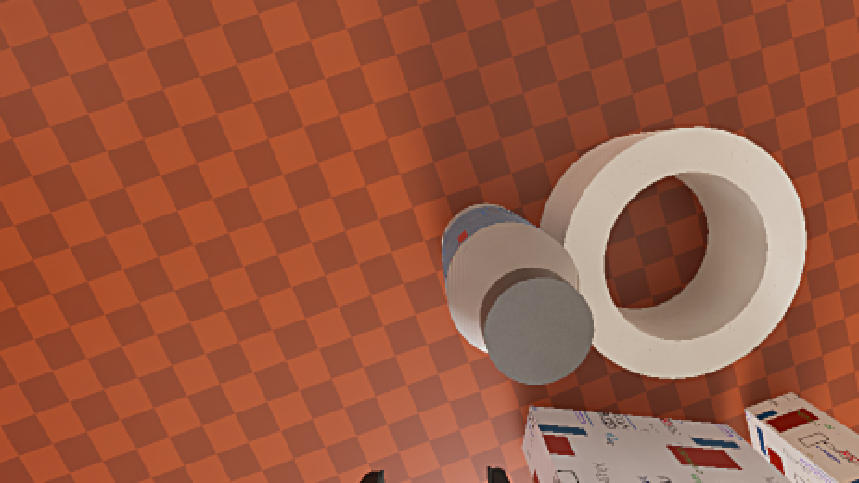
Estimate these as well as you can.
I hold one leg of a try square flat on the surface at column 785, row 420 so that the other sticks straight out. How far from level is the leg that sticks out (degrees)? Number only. 0
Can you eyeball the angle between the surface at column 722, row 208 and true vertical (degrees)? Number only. 0
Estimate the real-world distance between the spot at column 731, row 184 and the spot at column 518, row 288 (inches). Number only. 5.5
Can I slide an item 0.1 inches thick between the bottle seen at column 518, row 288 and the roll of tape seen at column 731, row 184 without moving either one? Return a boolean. True
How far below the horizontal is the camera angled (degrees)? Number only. 81
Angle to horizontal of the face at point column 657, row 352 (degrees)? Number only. 0
